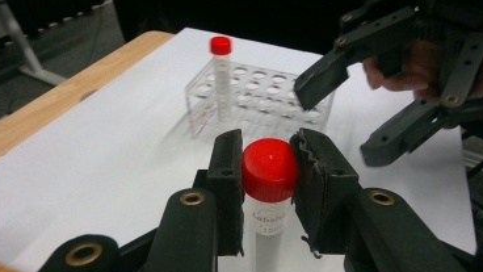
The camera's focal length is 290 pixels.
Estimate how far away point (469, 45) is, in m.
0.149
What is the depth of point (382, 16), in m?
0.193
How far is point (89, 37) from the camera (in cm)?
193.4
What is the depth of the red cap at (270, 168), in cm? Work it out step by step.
Actual size: about 2.0 cm
Edge pixels: (270, 138), (270, 201)
Size in pixels = 201 - 138 = 63 px
Depth = focal length * actual size / size in pixels = 290 * 2.0 / 63 = 9.2 cm
